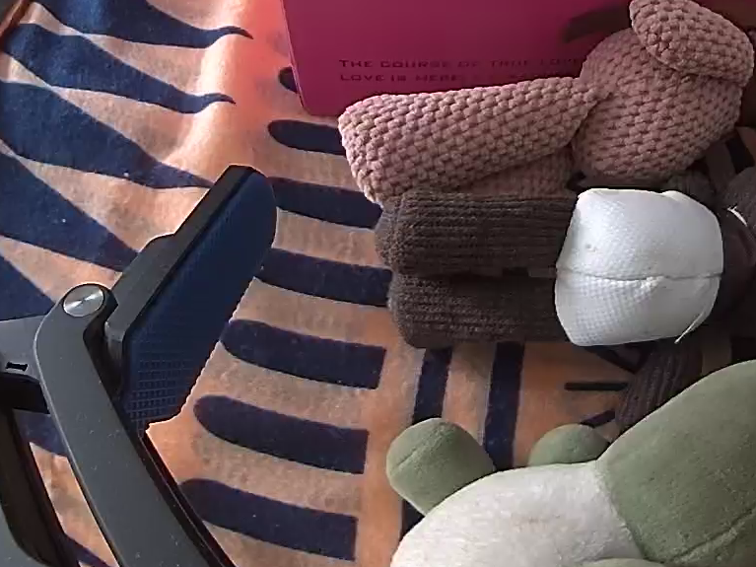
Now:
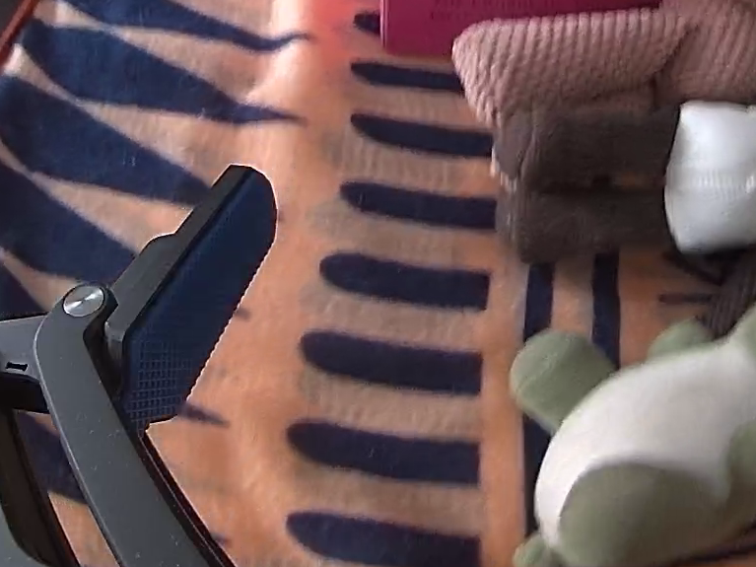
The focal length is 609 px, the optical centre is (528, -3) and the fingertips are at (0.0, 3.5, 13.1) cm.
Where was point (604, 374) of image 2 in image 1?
[479, 472]
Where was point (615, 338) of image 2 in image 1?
[510, 428]
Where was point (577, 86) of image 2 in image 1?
[463, 163]
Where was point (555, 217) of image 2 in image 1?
[435, 305]
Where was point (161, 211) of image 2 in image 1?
[86, 269]
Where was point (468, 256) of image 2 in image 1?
[364, 333]
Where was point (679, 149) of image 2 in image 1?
[571, 240]
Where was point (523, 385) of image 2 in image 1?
[393, 473]
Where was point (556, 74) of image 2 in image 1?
[439, 152]
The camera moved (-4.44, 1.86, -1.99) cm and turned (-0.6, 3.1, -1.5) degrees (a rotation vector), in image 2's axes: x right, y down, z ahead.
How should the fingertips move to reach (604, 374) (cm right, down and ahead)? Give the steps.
In image 1: (479, 472)
Lens distortion: too large to triangulate
Depth ≈ 14.6 cm
Right of the camera ≈ 2.1 cm
Down from the camera ≈ 10.5 cm
From the fingertips = (right, down, depth) - fingertips = (2.1, 10.5, 14.6) - (0.0, 3.5, 13.1) = (2.1, 7.0, 1.5) cm
Between the fingers? no
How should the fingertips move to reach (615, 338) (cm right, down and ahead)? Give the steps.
In image 1: (510, 428)
Lens distortion: too large to triangulate
Depth ≈ 17.1 cm
Right of the camera ≈ 2.8 cm
Down from the camera ≈ 10.9 cm
From the fingertips = (right, down, depth) - fingertips = (2.8, 10.9, 17.1) - (0.0, 3.5, 13.1) = (2.8, 7.4, 4.0) cm
Between the fingers? no
